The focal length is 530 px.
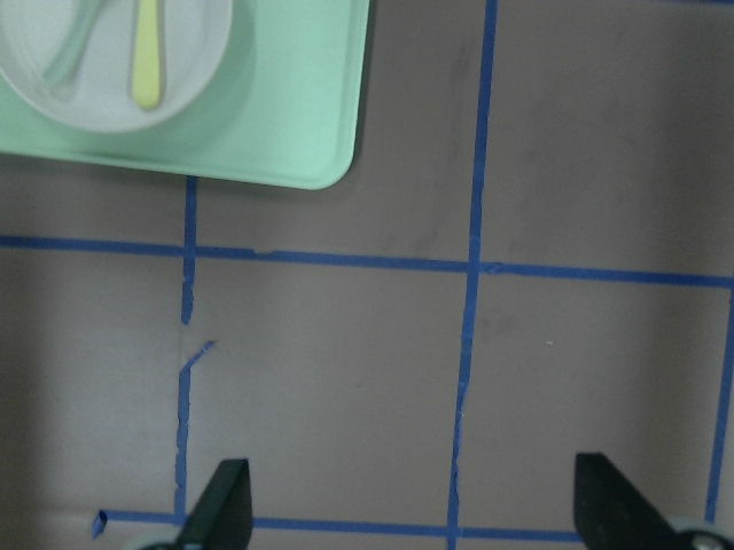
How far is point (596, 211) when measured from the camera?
18.11 inches

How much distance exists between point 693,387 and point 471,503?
0.224 meters

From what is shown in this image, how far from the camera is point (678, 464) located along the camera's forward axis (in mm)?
481

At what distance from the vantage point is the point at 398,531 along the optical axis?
0.480m

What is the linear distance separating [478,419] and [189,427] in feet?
0.837

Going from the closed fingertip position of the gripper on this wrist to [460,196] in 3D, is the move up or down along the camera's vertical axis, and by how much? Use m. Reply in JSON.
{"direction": "up", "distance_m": 0.127}

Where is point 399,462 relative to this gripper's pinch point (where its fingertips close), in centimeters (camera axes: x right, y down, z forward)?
(1.6, 10.8, 31.4)

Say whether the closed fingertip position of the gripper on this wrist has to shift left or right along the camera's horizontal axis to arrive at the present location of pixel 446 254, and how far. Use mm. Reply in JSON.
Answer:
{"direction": "right", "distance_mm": 55}

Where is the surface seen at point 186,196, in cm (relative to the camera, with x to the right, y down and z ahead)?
(-15.4, -6.8, 45.1)

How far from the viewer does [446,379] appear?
1.541 feet

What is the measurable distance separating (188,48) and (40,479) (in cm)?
39.5

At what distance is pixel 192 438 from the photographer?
0.468 m

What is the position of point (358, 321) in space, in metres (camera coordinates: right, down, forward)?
(-0.009, 0.039, 0.463)

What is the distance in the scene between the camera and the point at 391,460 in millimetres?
474

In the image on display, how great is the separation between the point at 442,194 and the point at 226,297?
0.674 ft

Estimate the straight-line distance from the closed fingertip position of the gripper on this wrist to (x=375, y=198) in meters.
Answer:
0.319

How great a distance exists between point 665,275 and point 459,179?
0.660 feet

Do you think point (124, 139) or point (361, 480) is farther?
point (361, 480)

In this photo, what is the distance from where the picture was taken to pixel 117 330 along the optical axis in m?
0.459

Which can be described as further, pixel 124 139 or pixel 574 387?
pixel 574 387

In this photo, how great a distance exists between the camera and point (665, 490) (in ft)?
1.586

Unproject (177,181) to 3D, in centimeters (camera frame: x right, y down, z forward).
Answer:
(-16.2, -8.1, 45.0)

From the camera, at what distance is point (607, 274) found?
0.465 meters

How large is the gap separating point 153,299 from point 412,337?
22.6cm
